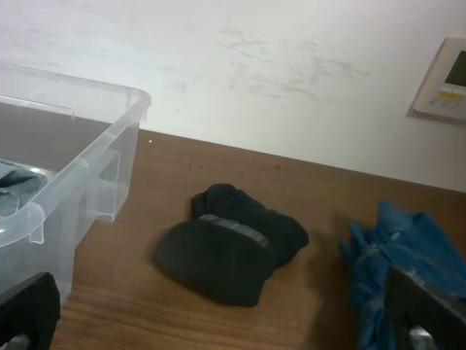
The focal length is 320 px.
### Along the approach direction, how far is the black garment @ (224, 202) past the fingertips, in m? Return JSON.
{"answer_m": 0.263}

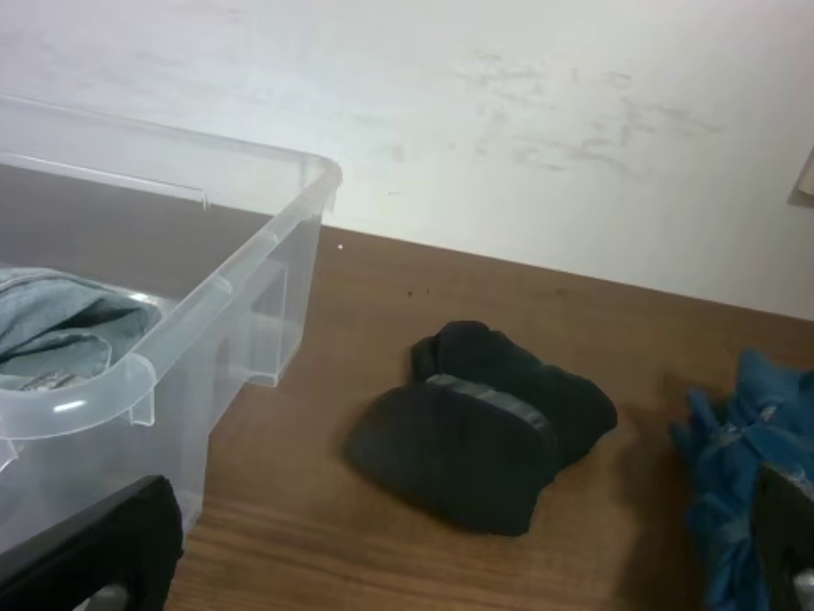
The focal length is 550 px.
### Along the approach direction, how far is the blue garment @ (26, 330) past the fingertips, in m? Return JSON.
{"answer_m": 0.225}

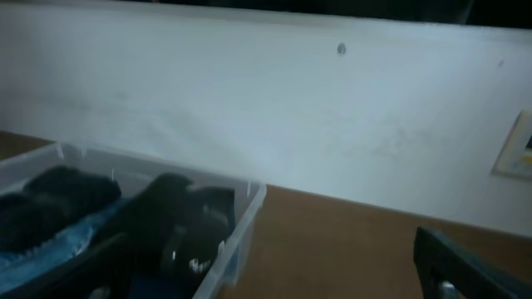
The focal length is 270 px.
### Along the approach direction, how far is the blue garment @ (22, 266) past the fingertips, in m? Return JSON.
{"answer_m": 0.123}

